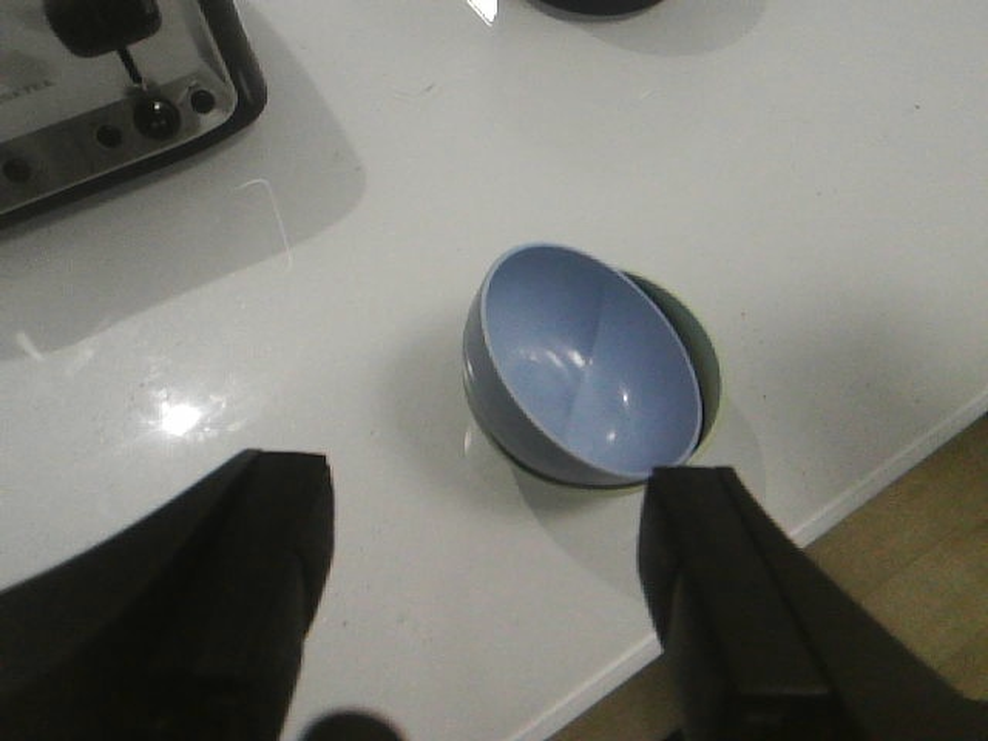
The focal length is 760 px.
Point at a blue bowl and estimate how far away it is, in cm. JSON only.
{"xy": [578, 371], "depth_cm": 43.6}
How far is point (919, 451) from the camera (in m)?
0.435
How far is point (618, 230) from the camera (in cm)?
50.7
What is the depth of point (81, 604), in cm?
7.3
